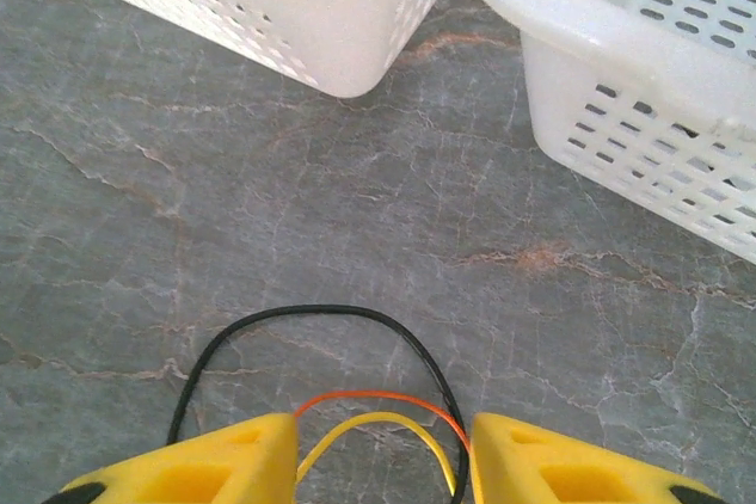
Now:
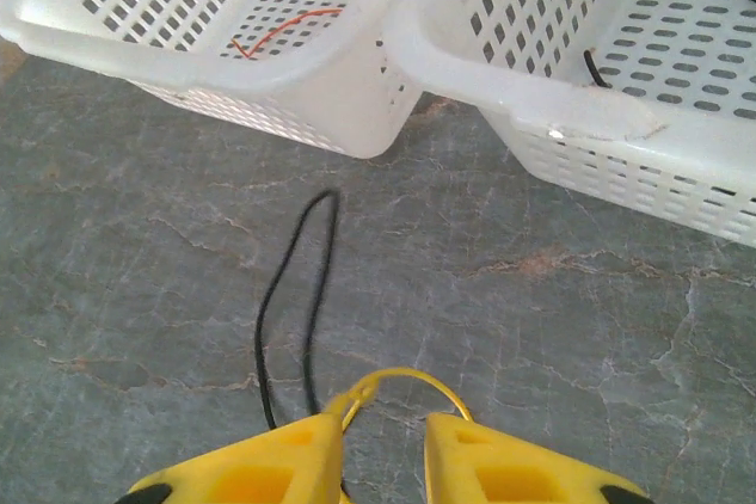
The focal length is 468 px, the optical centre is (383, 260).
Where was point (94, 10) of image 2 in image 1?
out of view
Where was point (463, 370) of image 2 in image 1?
[447, 377]
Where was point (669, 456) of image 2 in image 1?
hidden
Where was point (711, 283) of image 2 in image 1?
[716, 302]
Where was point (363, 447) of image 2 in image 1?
[320, 462]
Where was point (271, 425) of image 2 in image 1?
[197, 428]
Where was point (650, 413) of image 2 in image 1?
[647, 439]
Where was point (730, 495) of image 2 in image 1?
out of view
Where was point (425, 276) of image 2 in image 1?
[406, 257]
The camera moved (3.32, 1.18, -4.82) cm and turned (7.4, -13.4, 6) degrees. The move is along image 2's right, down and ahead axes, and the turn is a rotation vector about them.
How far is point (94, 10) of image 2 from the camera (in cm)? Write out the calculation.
Match in image 1: out of view, so can't triangulate
Depth by eye ≈ 29.7 cm
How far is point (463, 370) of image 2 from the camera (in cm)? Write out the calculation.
Match in image 1: (447, 377)
Lens distortion: small
Corrected for the turn = (447, 377) rotated by (-7.4, 13.4, -6) degrees = (587, 440)
Parallax in x = 587 - 463 = 124 px
Pixels from centre = 587 - 383 = 204 px
Depth = (focal length * move right - pixels from centre * move ahead) / parallax = (468 * 3.32 - 204 * (-4.82)) / 124 = (1553.76 - (-983.28)) / 124 = 2537.04 / 124 = 20.5 cm
